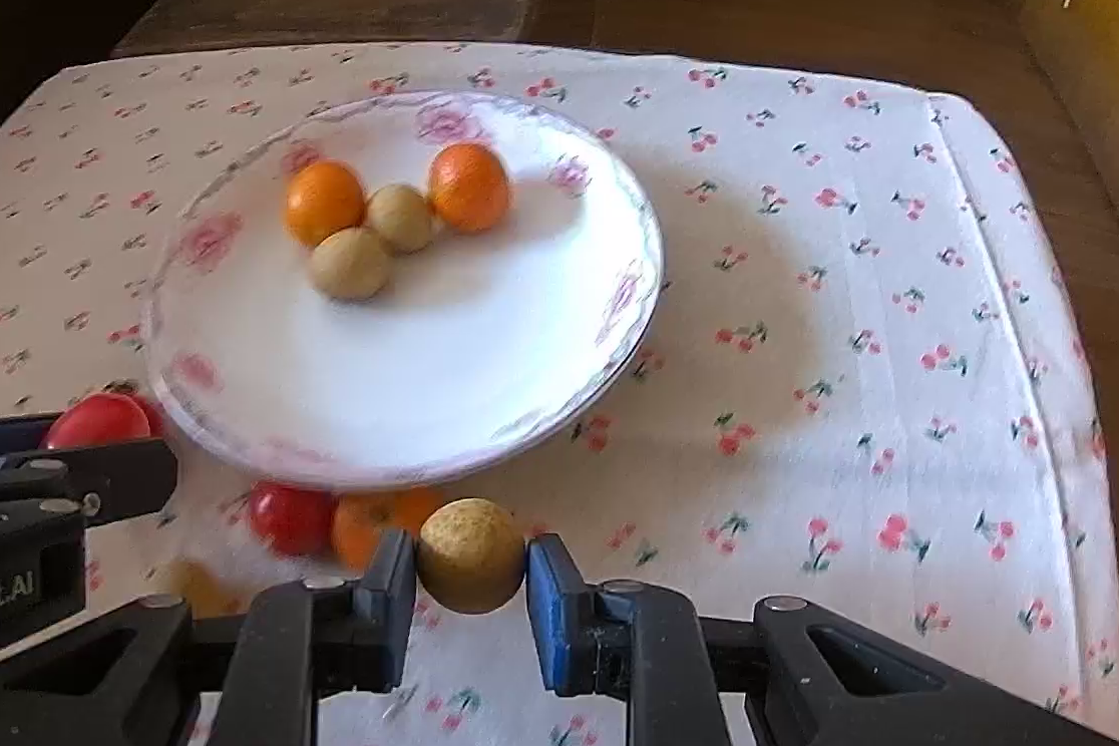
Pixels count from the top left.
the depth move for the tomato located at [289, 518] to reach the small tan fruit located at [472, 549], relative to the camera, is closer
To reach the tomato located at [289, 518], the orange located at [467, 188] would have to move horizontally in the image, toward the left.
If the robot picked up the small tan fruit located at [472, 549], it would carry it to the tomato located at [289, 518] by moving it to the left in the frame.
Horizontal move in the image needed to bring the flowered plate located at [489, 337] to the tomato located at [289, 518]: left.
the orange located at [467, 188] is the destination; in depth from the camera, the small tan fruit located at [472, 549] goes farther
Vertical direction in the photo, the small tan fruit located at [472, 549] to the flowered plate located at [489, 337]: up.
the small tan fruit located at [472, 549] is the destination; in depth from the camera, the flowered plate located at [489, 337] goes closer
